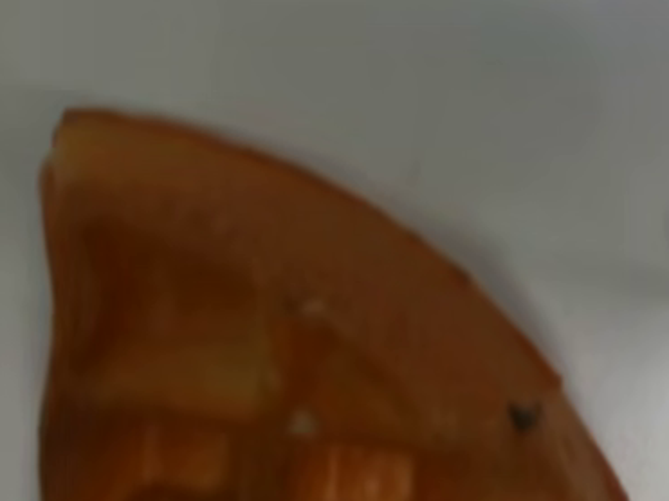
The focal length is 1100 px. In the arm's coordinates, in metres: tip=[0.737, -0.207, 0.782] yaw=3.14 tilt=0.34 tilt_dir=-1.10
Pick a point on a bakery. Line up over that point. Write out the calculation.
Bakery: at (314, 402)
Where the gripper would land: (392, 440)
Error right in the picture ≈ -0.008 m
Error up in the picture ≈ 0.005 m
Picture right, in the arm's axes = (cos(yaw), sin(yaw)) = (cos(3.14), sin(3.14)) = (-1.000, 0.002)
Picture up, in the arm's axes = (-sin(yaw), cos(yaw)) = (-0.002, -1.000)
Move = error right · picture right + error up · picture up = -0.008 · (-1.000, 0.002) + 0.005 · (-0.002, -1.000) = (0.008, -0.005) m
Target = tip + move = (0.737, -0.207) + (0.008, -0.005) = (0.745, -0.212) m
Length of the move = √(0.008² + (-0.005)²) = 0.009 m
Lined up already (within 0.02 m)? 0.009 < 0.02, so yes
